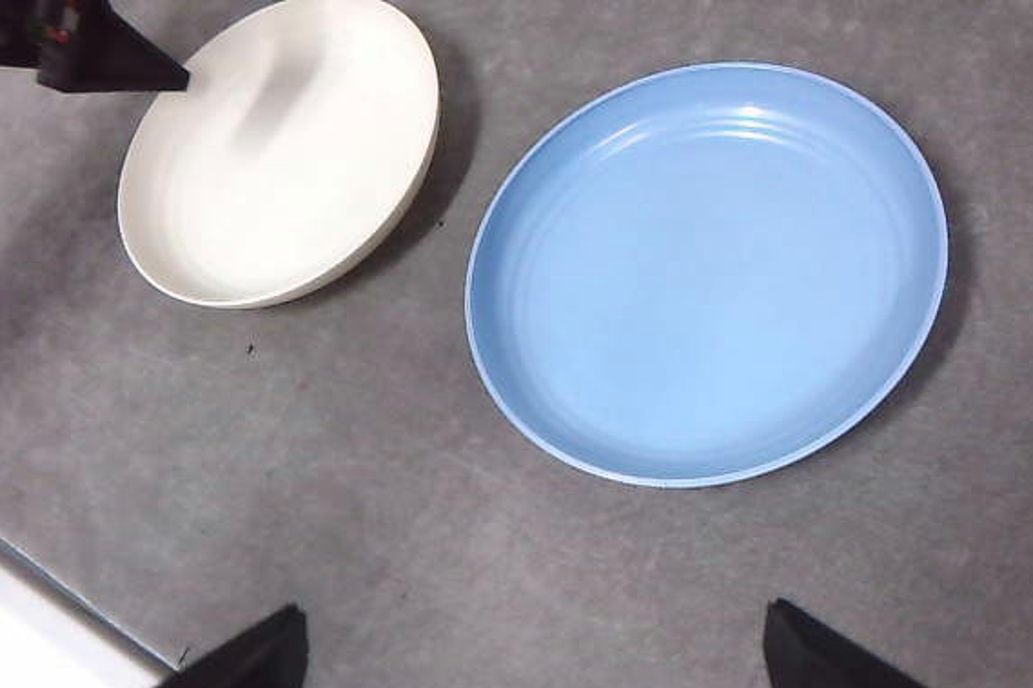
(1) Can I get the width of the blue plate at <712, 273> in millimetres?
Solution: Around 198 mm across.
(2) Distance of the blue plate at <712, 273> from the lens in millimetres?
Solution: Close to 364 mm.
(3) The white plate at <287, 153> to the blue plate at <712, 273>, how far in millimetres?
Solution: Estimated: 257 mm.
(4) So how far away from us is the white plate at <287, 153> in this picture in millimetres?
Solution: I'd say 465 mm.
